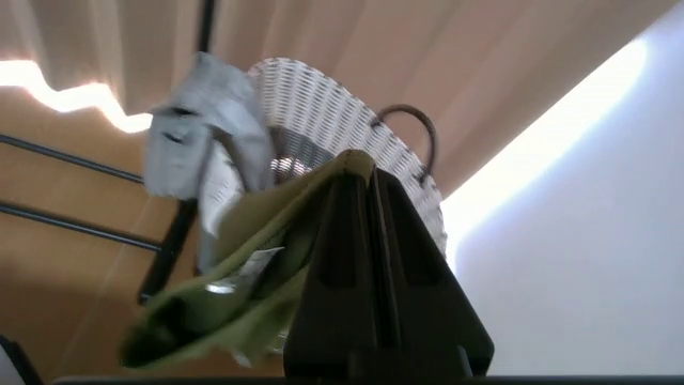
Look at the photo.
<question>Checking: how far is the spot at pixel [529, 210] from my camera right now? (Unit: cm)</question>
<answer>79.1 cm</answer>
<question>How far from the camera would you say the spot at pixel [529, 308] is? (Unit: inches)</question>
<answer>28.0 in</answer>
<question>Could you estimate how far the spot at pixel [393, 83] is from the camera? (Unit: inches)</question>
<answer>35.5 in</answer>
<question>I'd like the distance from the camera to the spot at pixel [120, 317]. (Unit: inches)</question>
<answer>25.4 in</answer>
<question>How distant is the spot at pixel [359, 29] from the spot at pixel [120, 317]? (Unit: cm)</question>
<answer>76.8 cm</answer>
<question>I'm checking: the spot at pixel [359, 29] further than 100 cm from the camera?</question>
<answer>No</answer>
